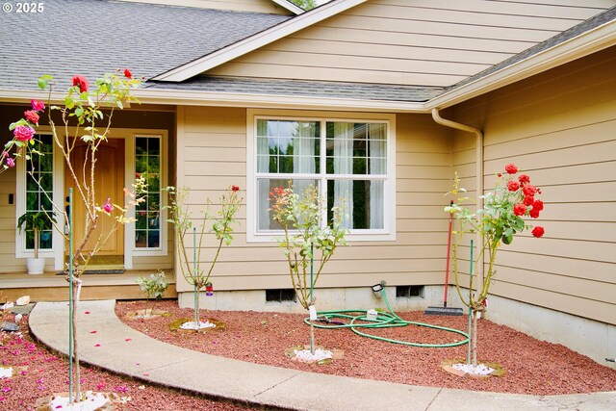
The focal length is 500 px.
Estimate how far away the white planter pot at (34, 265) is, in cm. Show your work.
Opposite edges: (26, 265), (45, 265)
Physical size ≈ 25.0 cm
Size in pixels = 45 - 26 = 19 px
Depth = focal length · physical size / size in pixels = 500 · 25.0 / 19 = 657.9 cm
